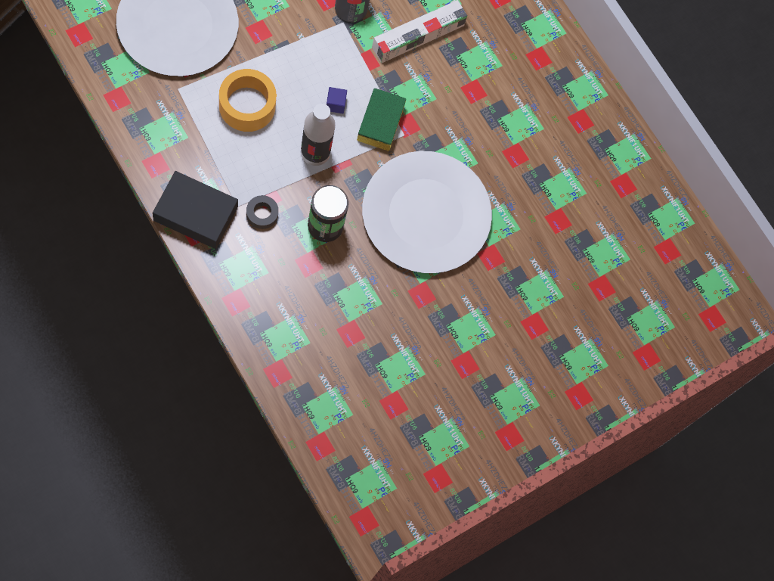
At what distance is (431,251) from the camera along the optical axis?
2.69 m

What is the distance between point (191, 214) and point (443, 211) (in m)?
0.47

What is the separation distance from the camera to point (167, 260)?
11.859 feet

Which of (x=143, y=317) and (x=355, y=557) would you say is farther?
(x=143, y=317)

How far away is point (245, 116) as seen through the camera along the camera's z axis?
8.819ft

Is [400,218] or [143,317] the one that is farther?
[143,317]

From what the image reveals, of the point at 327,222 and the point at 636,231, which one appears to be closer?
the point at 327,222

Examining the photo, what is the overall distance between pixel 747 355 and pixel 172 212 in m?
1.03

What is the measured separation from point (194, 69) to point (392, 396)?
0.72 metres

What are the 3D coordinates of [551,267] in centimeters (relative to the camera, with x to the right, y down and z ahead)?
(30.5, -4.3, 271.6)

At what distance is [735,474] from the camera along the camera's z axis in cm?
360.4

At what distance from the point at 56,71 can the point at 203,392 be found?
0.93 meters

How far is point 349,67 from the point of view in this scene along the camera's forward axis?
2.80m

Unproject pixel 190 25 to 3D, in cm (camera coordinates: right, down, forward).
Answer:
(-37.3, -50.4, 278.4)

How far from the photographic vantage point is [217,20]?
2.79 meters

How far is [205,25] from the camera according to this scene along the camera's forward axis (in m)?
2.79

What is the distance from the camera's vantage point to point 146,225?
11.933ft

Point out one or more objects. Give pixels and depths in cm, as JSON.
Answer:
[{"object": "can", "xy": [327, 213], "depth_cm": 256.9}, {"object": "sponge", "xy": [381, 119], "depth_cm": 273.1}]
